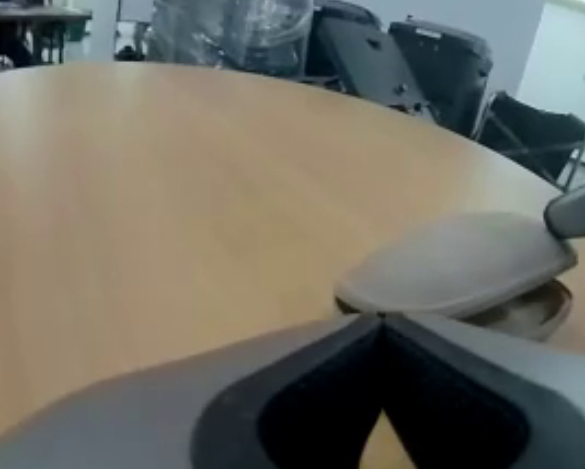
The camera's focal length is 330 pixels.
* **closer to camera (the surface at (242, 362) vs the surface at (75, 77)):** the surface at (242, 362)
* **the surface at (64, 163) camera distance:** 28 cm
* **farther from lens, the surface at (522, 180) or the surface at (128, 3):** the surface at (128, 3)
